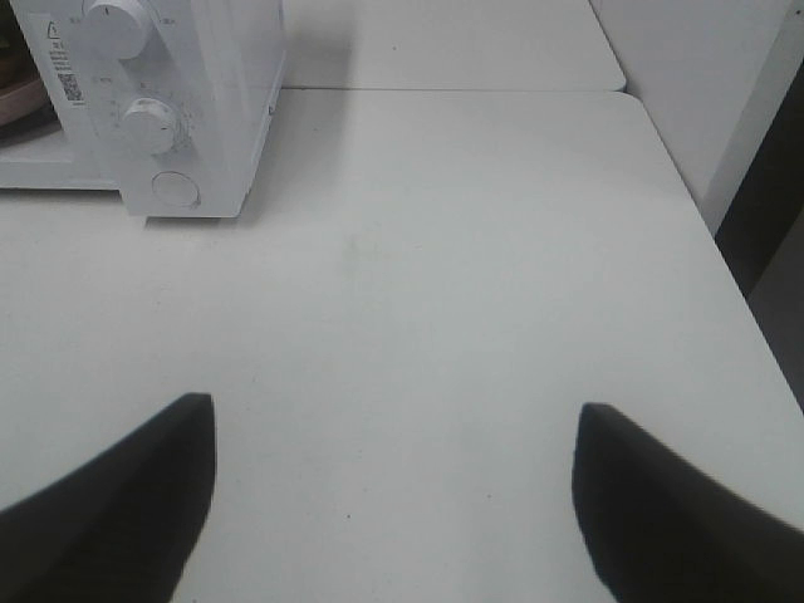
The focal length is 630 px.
Prompt: Someone directly in front of the camera, looking back at it, wants to face the dial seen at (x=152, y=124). Should they turn left or right?
Options: right | left
Response: right

Prompt: Would panning the wrist camera slightly right bring the round button seen at (x=118, y=28) nearer the image centre?
Options: no | yes
Response: no

Prompt: Judging by the camera image, is 'the gripper is not to the left of the round button seen at (x=118, y=28)' true or false?
Options: true | false
Response: true

Prompt: If the gripper pushed the dial sideways away from itself, which way would the dial slide, left or right, from the camera's view?
Options: left | right
Response: left

Prompt: Rotate this image 180 degrees: would the dial then appear higher than the round button seen at (x=118, y=28)?
Options: yes | no
Response: yes

